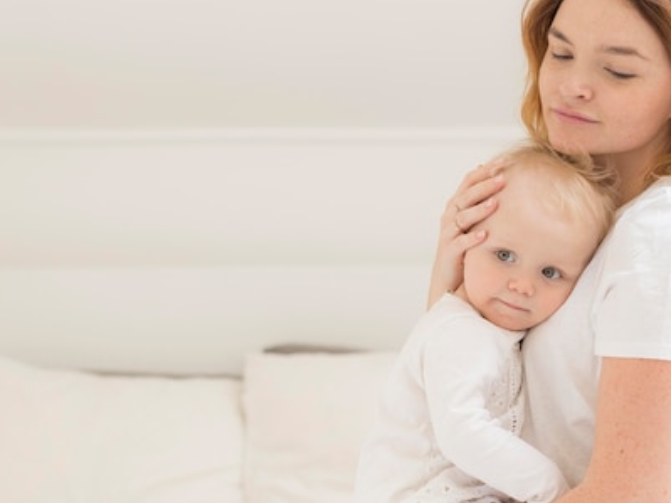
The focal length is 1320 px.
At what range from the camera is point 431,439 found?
4.91ft

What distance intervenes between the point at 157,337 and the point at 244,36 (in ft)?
2.44

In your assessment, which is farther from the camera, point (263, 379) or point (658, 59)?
point (263, 379)

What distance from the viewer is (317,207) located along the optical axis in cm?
326

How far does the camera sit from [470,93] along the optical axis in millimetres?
3189

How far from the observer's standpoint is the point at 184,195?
326 centimetres

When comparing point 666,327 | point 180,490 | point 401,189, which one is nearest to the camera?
point 666,327

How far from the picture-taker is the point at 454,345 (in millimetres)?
1463

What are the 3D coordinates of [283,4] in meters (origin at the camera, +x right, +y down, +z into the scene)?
(-0.11, -0.54, 2.92)

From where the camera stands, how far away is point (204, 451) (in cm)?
284

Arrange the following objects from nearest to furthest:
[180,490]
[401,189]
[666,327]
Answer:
[666,327] < [180,490] < [401,189]

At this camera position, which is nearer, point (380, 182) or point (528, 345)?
point (528, 345)

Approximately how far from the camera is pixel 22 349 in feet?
10.4

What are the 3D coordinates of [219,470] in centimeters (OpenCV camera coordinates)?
(-25, 46, 283)

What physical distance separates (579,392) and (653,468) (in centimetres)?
15

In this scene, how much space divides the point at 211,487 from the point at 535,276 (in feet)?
4.91

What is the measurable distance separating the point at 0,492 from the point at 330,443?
0.68 metres

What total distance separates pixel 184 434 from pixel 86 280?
527 millimetres

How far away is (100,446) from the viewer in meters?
2.82

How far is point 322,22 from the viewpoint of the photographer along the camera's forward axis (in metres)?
2.98

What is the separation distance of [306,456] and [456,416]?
1.39 metres

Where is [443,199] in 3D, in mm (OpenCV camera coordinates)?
(266, -129, 3266)

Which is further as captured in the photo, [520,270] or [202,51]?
[202,51]
